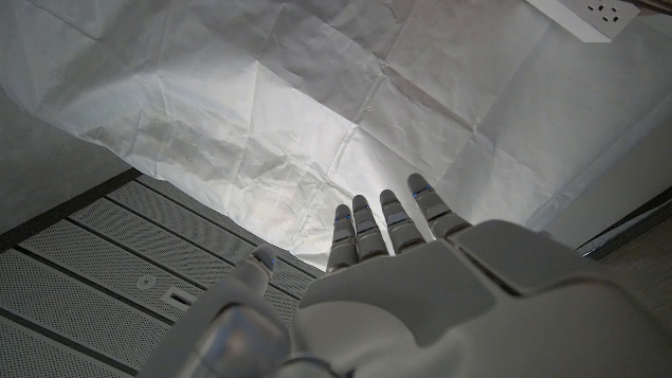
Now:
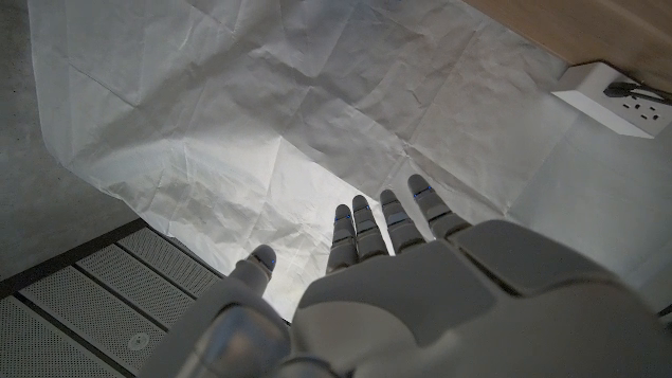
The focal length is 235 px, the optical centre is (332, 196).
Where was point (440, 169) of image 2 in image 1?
[416, 89]
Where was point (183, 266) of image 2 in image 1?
[177, 215]
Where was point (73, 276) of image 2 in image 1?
[69, 229]
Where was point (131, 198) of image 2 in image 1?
[113, 143]
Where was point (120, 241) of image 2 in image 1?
[110, 195]
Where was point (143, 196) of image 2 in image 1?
[124, 139]
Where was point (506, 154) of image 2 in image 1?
[478, 69]
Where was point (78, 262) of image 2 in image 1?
[71, 215]
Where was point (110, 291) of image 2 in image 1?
[110, 241]
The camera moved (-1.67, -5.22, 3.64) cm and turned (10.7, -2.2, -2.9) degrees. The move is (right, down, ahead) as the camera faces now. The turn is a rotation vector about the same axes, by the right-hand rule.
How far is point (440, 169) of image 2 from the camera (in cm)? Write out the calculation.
In image 1: (416, 89)
Lens distortion: small, but non-square pixels can throw off triangulation
Depth: about 46.8 cm
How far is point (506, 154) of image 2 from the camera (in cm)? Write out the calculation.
In image 1: (478, 69)
Lens distortion: small, but non-square pixels can throw off triangulation
Depth: about 45.5 cm
